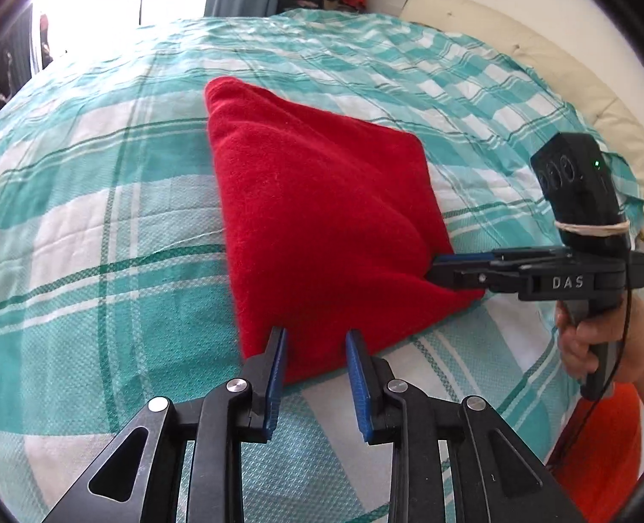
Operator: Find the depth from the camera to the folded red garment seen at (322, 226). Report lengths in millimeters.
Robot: The depth is 134 mm.
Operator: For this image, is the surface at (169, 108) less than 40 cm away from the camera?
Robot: Yes
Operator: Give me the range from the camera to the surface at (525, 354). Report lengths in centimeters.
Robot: I'd say 16.3 cm.
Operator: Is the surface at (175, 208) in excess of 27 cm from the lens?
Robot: No
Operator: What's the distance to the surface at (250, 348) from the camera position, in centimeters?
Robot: It's 11.2 cm away.
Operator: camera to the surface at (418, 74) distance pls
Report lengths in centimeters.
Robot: It's roughly 55.8 cm from the lens.
